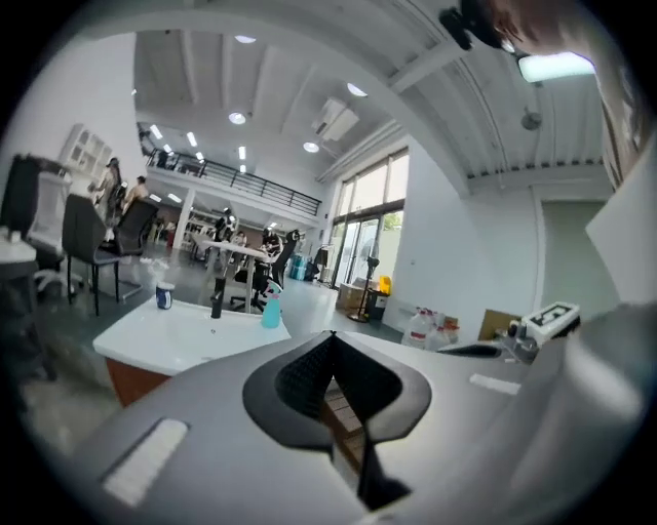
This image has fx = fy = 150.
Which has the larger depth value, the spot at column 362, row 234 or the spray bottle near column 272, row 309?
the spot at column 362, row 234
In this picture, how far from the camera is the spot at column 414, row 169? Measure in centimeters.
290 centimeters
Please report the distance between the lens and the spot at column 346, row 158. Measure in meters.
4.79 meters
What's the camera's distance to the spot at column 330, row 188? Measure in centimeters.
630 centimeters
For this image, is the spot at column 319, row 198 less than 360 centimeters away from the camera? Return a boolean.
false
